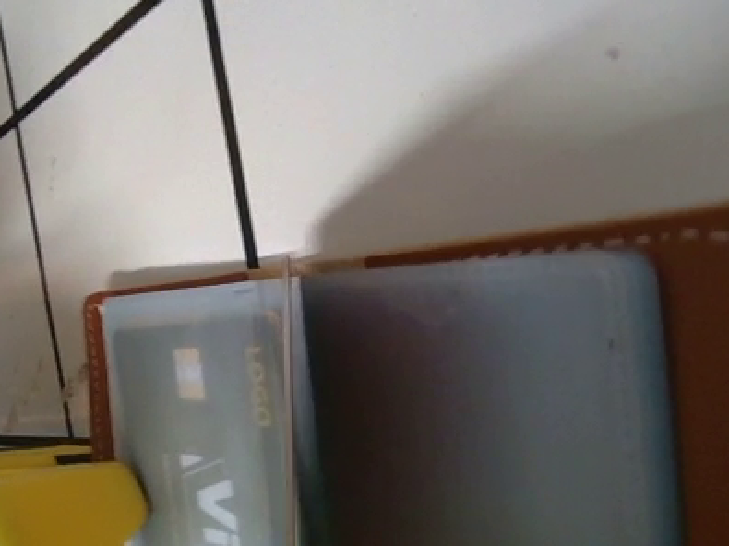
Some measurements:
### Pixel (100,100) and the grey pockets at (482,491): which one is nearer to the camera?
grey pockets at (482,491)

